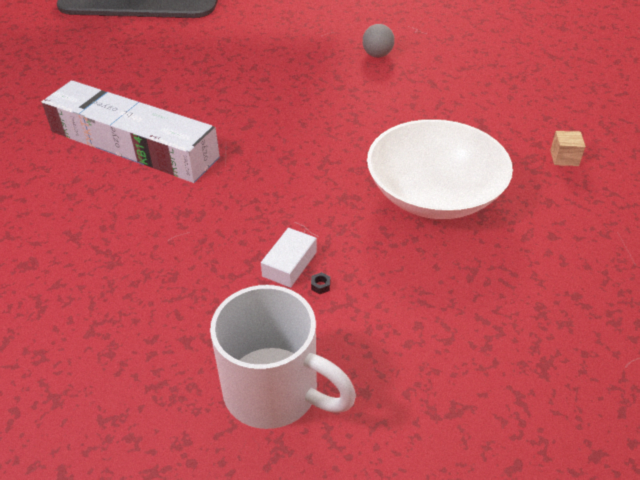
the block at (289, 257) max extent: 5.1 cm
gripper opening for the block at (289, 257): 3.2 cm
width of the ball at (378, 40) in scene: 3.9 cm
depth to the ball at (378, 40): 82.6 cm
